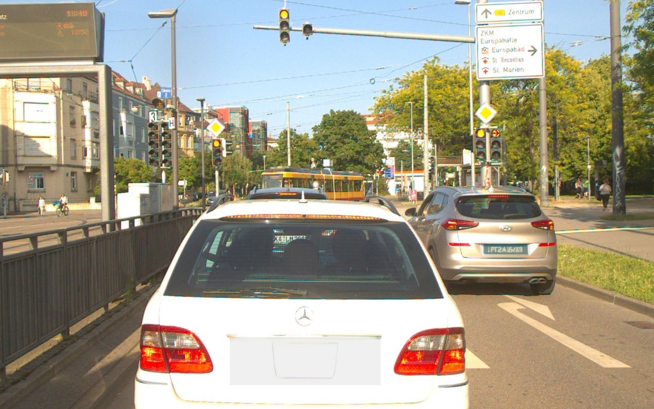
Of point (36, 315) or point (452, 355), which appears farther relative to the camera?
point (36, 315)

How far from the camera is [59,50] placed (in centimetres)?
834

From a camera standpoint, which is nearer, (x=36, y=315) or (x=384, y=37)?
(x=36, y=315)

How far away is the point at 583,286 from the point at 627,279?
68 cm

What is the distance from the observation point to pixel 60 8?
325 inches

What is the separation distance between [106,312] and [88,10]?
131 inches

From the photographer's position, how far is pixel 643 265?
1296 centimetres

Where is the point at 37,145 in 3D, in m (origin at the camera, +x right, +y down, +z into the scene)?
(-29.54, -5.72, 72.95)

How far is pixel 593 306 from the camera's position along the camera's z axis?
10209mm

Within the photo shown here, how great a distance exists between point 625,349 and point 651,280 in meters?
4.50

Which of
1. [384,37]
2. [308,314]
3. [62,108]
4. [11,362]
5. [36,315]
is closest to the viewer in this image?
[308,314]

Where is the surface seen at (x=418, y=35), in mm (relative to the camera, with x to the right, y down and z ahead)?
(2421, -4301, 19329)

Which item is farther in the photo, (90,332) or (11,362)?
(90,332)

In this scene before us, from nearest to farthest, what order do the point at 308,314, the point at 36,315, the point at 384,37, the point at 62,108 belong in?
1. the point at 308,314
2. the point at 36,315
3. the point at 384,37
4. the point at 62,108

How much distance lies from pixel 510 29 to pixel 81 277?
594 inches

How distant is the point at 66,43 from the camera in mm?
8376

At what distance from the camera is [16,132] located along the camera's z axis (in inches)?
2836

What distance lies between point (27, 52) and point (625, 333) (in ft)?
24.6

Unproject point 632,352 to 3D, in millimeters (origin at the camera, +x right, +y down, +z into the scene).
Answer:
(3033, 1401, 7319)

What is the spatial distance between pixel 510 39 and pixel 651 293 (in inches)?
404

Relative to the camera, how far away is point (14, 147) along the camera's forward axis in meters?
72.5

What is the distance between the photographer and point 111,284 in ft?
26.2

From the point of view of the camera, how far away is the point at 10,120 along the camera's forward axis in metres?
72.2
